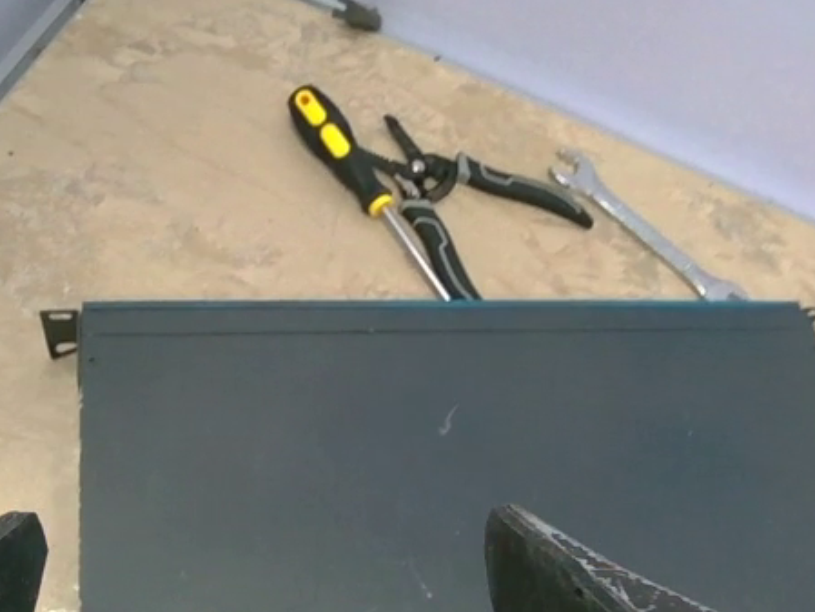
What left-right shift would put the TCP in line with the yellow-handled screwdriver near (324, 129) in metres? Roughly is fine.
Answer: Right 0.02 metres.
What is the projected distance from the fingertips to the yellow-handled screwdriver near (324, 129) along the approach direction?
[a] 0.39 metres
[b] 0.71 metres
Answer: [a]
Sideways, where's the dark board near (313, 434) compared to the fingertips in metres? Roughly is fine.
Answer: Right 0.01 metres.
